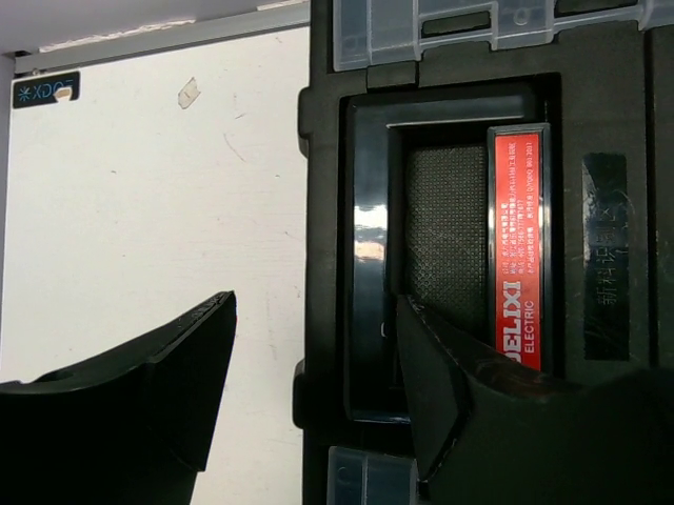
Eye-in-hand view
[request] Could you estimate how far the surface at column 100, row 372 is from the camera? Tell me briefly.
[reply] The camera is 3.0 inches from the surface at column 100, row 372.
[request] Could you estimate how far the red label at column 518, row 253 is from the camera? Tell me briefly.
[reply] The camera is 5.6 inches from the red label at column 518, row 253.
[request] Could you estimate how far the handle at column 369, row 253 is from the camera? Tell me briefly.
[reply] The camera is 6.3 inches from the handle at column 369, row 253.
